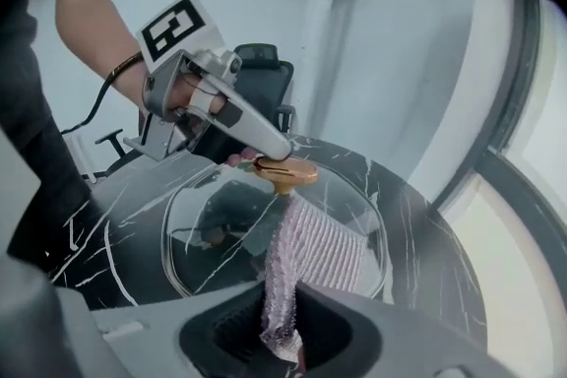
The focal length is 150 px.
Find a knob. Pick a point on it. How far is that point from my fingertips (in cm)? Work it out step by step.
Where the fingertips would meet: at (275, 276), depth: about 10.7 cm
Knob: at (291, 173), depth: about 15.5 cm
Forward = object depth - fingertip depth = 15.5 - 10.7 = 4.8 cm
Right of the fingertips: about 1.5 cm
Down from the fingertips: about -8.8 cm
Distance = sqrt(forward^2 + right^2 + down^2) = sqrt(4.8^2 + 1.5^2 + (-8.8)^2) = 10.1 cm
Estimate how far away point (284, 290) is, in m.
0.091
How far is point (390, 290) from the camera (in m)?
0.137
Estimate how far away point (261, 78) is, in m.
0.845
